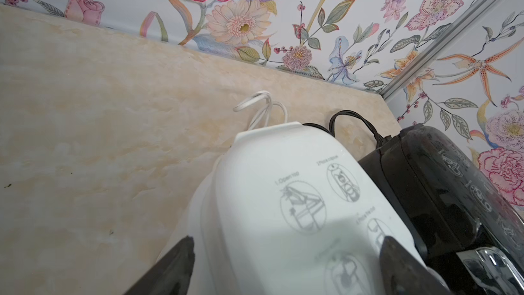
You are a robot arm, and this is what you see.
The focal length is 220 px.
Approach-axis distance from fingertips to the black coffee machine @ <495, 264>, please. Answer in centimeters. 3.9
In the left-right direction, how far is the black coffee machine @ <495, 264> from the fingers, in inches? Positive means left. -6.2
